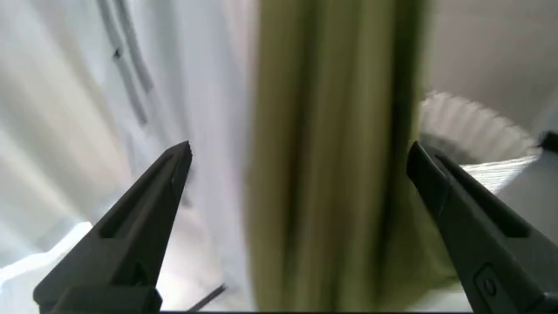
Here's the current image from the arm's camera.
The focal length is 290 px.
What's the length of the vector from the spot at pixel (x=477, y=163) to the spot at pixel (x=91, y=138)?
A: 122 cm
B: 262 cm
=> A
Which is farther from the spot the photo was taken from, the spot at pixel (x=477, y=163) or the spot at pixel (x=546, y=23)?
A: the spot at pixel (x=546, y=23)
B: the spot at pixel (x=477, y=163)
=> A
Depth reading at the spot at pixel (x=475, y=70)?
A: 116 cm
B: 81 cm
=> A
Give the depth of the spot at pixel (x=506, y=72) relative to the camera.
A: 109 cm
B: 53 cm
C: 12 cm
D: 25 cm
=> A
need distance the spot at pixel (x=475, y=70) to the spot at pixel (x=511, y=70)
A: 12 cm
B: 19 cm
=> A
